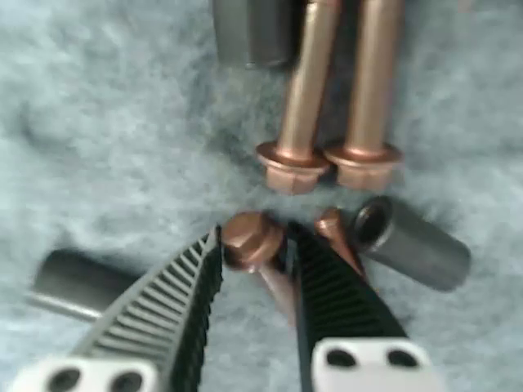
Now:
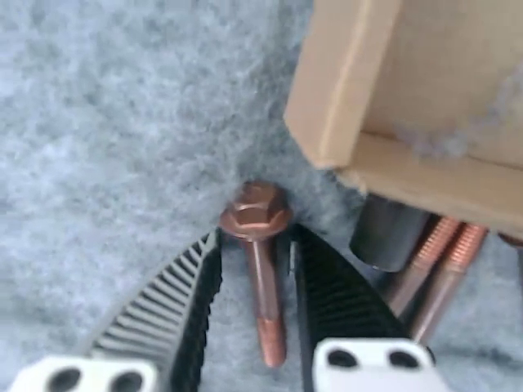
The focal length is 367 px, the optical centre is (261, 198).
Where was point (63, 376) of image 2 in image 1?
on the gripper
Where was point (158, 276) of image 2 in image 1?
on the gripper
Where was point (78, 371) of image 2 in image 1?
on the gripper
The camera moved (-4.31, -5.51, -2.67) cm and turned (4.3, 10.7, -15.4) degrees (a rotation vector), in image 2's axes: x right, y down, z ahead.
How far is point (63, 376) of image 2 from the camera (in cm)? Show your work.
In image 1: it moves with the camera, so can't triangulate
Estimated depth ≈ 7.0 cm
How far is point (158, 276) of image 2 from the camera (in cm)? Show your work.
In image 1: it moves with the camera, so can't triangulate
Estimated depth ≈ 9.7 cm
